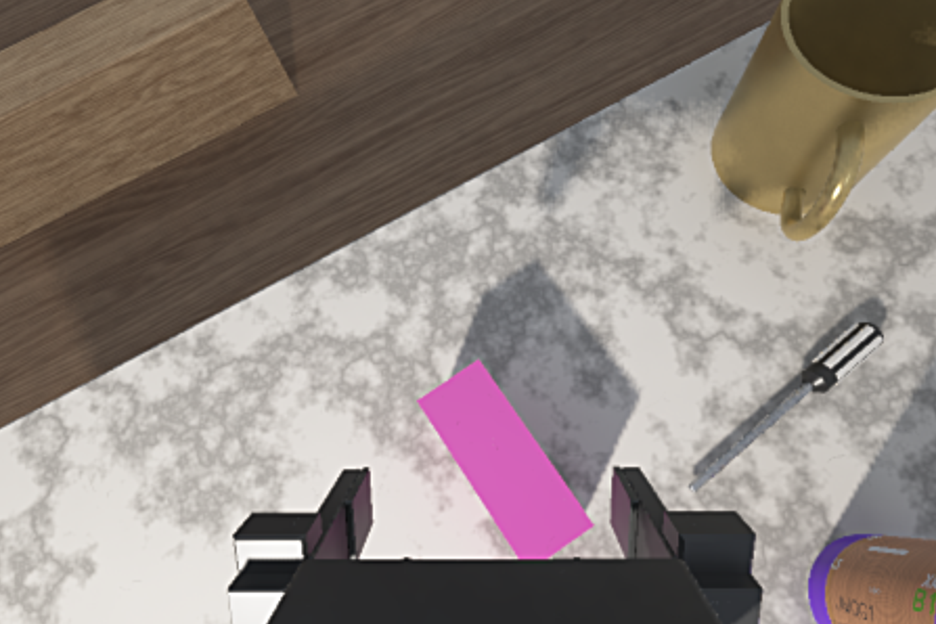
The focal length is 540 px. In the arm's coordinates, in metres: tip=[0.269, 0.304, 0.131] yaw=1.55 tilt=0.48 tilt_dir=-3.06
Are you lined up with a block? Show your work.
Block: pixel (505, 463)
Going straight down, the gripper lands at: (498, 497)
Error right in the picture ≈ 0.003 m
Error up in the picture ≈ 0.013 m
Picture right, in the arm's axes = (cos(yaw), sin(yaw)) = (cos(1.55), sin(1.55)) = (0.021, 1.000)
Picture up, in the arm's axes = (-sin(yaw), cos(yaw)) = (-1.000, 0.021)
Move = error right × picture right + error up × picture up = 0.003 × (0.021, 1.000) + 0.013 × (-1.000, 0.021) = (-0.013, 0.003) m
New position = tip + move = (0.269, 0.304) + (-0.013, 0.003) = (0.256, 0.307) m
Length of the move = √((-0.013)² + 0.003²) = 0.013 m
Lined up (within 0.02 m)? 0.013 < 0.02, so yes
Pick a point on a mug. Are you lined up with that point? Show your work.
Mug: pixel (863, 45)
Going straight down, the gripper lands at: (498, 497)
Error right in the picture ≈ 0.185 m
Error up in the picture ≈ 0.219 m
Picture right, in the arm's axes = (cos(yaw), sin(yaw)) = (cos(1.55), sin(1.55)) = (0.021, 1.000)
Picture up, in the arm's axes = (-sin(yaw), cos(yaw)) = (-1.000, 0.021)
Move = error right × picture right + error up × picture up = 0.185 × (0.021, 1.000) + 0.219 × (-1.000, 0.021) = (-0.215, 0.190) m
New position = tip + move = (0.269, 0.304) + (-0.215, 0.190) = (0.054, 0.494) m
Length of the move = √((-0.215)² + 0.190²) = 0.287 m
Lined up (within 0.02 m)? 0.287 ≥ 0.02, so no
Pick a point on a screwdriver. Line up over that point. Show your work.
Screwdriver: pixel (811, 382)
Going straight down, the gripper lands at: (498, 497)
Error right in the picture ≈ 0.151 m
Error up in the picture ≈ 0.054 m
Picture right, in the arm's axes = (cos(yaw), sin(yaw)) = (cos(1.55), sin(1.55)) = (0.021, 1.000)
Picture up, in the arm's axes = (-sin(yaw), cos(yaw)) = (-1.000, 0.021)
Move = error right × picture right + error up × picture up = 0.151 × (0.021, 1.000) + 0.054 × (-1.000, 0.021) = (-0.051, 0.152) m
New position = tip + move = (0.269, 0.304) + (-0.051, 0.152) = (0.218, 0.456) m
Length of the move = √((-0.051)² + 0.152²) = 0.160 m
Lined up before moving (within 0.02 m)? 0.160 ≥ 0.02, so no
